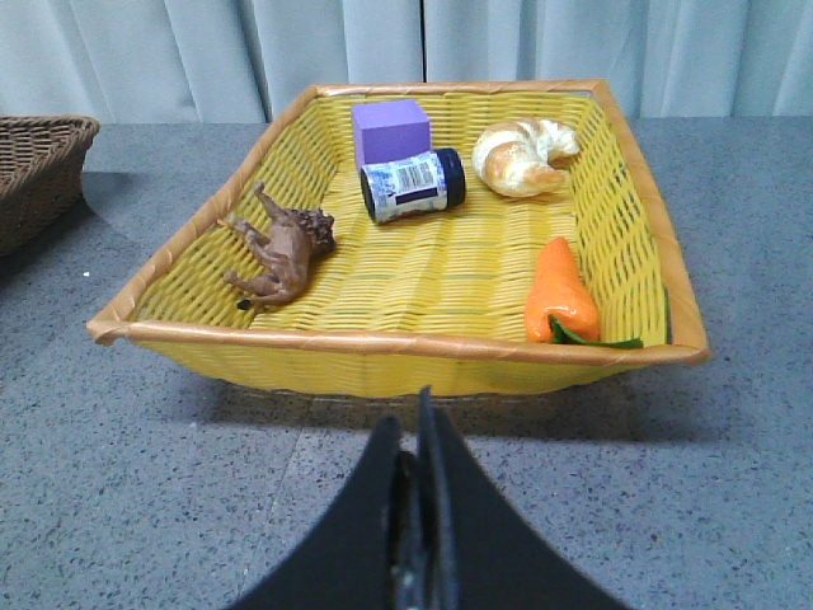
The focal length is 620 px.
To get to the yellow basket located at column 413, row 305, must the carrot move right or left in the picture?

left

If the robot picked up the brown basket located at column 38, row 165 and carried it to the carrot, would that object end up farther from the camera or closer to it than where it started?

closer

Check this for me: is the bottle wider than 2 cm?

yep

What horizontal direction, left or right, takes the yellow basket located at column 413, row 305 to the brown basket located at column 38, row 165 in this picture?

left

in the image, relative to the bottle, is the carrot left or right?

right

